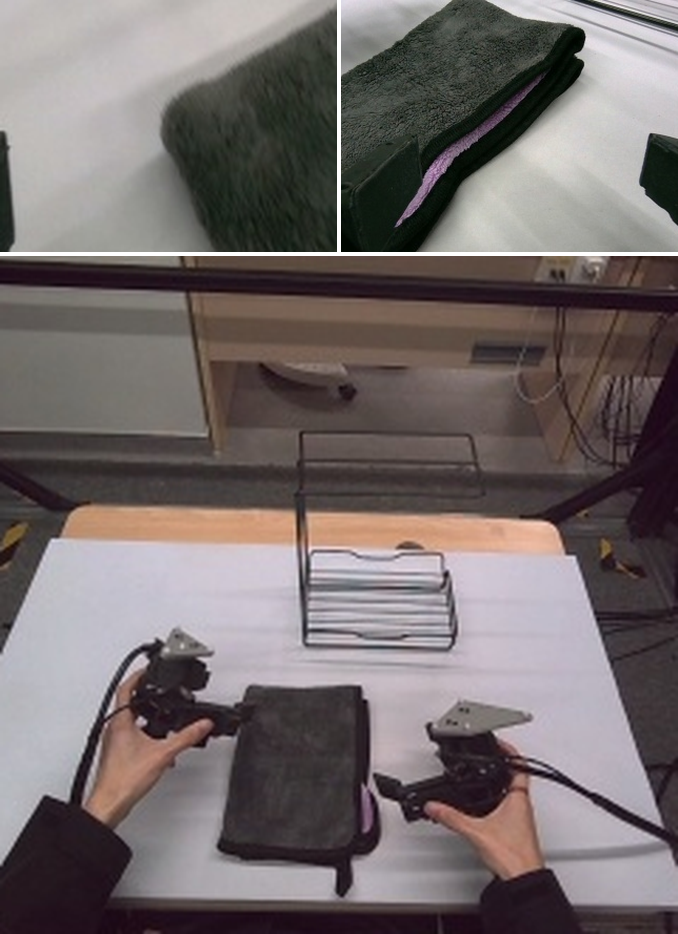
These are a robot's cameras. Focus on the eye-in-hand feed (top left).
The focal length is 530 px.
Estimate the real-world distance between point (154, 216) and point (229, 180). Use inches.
approx 1.0in
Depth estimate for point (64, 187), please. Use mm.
I'd estimate 151mm.
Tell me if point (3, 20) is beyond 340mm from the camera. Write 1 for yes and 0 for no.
0
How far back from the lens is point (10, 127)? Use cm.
15.7cm or so.
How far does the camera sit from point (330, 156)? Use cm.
Depth: 14.8cm.
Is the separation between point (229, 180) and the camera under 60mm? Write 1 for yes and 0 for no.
0
